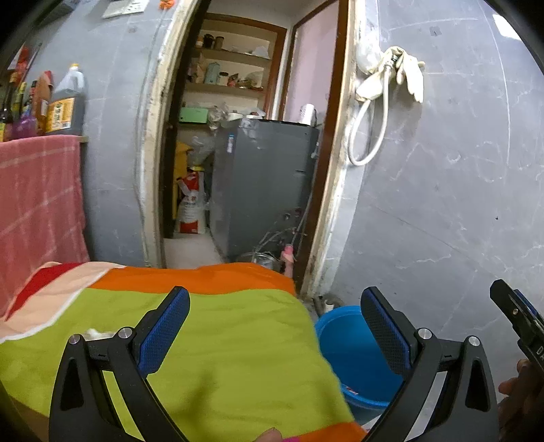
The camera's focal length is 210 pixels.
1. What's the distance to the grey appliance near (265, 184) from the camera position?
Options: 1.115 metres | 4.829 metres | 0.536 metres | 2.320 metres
1.115 metres
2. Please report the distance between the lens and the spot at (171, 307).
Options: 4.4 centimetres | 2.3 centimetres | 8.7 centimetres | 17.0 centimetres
8.7 centimetres
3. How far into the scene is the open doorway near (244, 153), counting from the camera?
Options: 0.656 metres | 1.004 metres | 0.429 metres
1.004 metres
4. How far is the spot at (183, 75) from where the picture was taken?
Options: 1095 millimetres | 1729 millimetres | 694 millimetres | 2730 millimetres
1095 millimetres
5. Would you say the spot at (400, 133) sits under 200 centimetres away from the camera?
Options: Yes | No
Yes
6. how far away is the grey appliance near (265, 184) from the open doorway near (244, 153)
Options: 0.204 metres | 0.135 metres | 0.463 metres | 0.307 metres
0.204 metres
